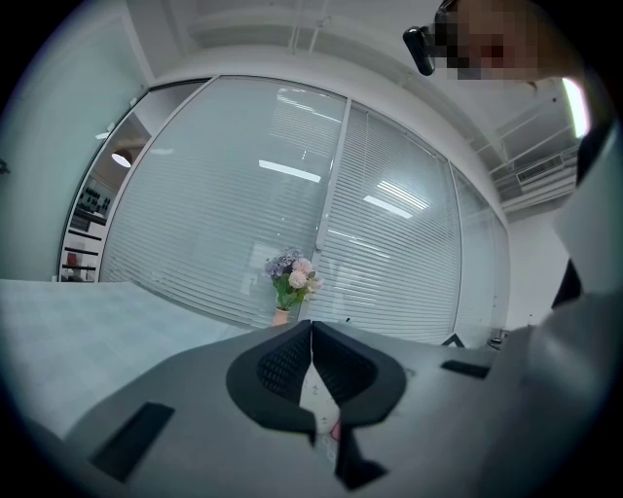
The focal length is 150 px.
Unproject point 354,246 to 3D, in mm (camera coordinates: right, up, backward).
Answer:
(200, 11, -660)

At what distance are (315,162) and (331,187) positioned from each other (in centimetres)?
16.4

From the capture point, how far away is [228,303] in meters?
0.513

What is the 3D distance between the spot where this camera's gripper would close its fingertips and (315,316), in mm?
522

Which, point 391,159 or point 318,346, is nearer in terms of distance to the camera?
point 318,346

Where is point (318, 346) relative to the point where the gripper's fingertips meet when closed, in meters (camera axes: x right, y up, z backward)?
(-0.003, -0.015, 0.018)

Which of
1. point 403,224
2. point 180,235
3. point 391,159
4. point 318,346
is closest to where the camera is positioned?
point 318,346

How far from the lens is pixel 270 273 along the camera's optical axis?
428 mm

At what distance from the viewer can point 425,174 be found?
0.895 m

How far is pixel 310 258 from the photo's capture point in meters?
0.591

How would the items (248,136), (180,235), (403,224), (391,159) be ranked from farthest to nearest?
(391,159) → (403,224) → (248,136) → (180,235)

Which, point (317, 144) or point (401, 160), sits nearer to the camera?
point (317, 144)

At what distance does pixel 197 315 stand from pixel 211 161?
2.260 ft

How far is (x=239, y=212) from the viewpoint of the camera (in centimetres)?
56.8

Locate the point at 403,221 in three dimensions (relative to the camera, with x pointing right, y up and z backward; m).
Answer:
(0.528, 0.160, -0.755)

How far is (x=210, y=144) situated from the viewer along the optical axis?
577 millimetres

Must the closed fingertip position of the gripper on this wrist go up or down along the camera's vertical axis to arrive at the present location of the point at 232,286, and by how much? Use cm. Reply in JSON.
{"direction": "down", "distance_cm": 9.4}

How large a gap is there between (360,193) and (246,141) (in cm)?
64.9

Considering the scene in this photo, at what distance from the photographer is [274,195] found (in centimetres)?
60.8

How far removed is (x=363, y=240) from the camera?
0.675 m

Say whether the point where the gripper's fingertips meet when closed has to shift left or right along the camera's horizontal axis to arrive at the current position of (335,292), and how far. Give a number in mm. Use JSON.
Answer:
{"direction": "right", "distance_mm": 95}

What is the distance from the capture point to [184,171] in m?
0.534

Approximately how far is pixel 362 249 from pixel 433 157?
1.277 metres

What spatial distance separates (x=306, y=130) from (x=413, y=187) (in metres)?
0.767

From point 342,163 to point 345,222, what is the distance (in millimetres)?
340

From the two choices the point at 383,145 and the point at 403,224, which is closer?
the point at 403,224

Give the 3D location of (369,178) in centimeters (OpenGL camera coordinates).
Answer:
(32.5, 39.6, -74.5)
